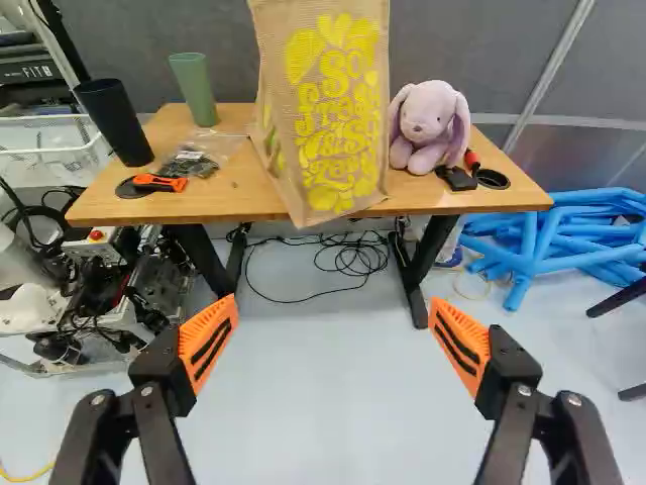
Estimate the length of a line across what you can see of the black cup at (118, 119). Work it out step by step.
True span: about 8.0 cm
Opposite edges: (101, 131), (133, 110)
Span in the image = sqrt((133 - 101)^2 + (131 - 110)^2) = 38 px
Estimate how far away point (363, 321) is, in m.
1.10
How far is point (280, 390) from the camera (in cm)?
90.8
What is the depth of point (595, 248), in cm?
122.9
